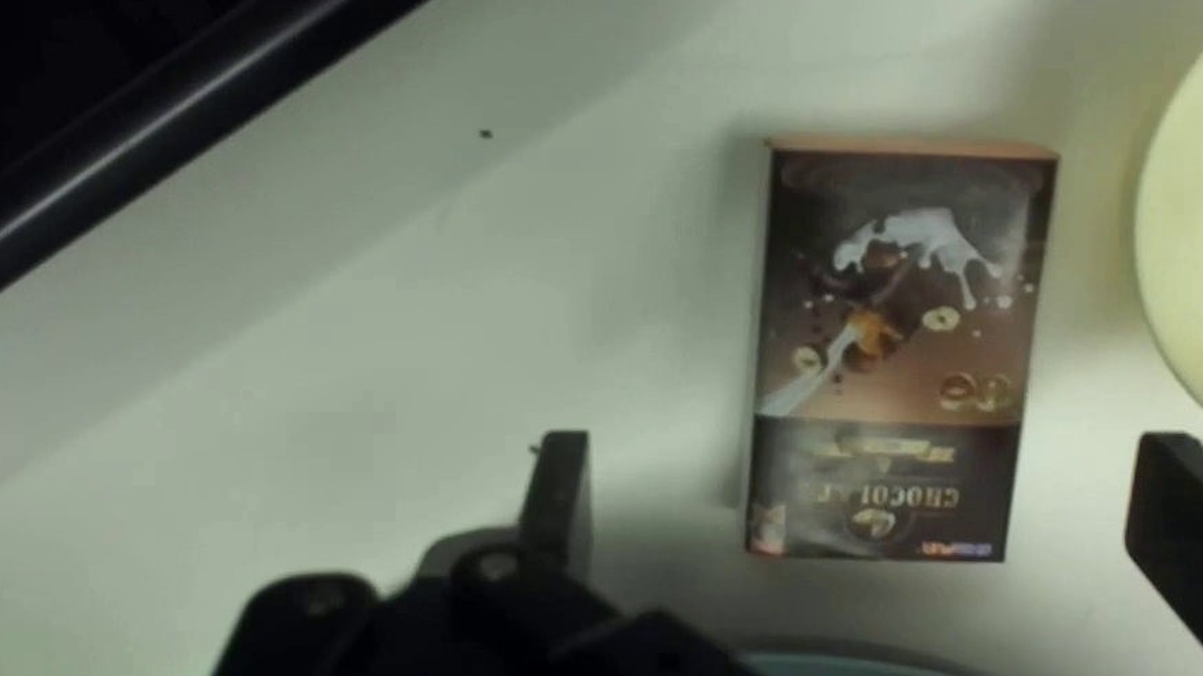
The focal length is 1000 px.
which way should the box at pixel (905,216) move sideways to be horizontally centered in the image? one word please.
left
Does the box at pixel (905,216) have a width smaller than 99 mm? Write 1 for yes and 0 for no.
1
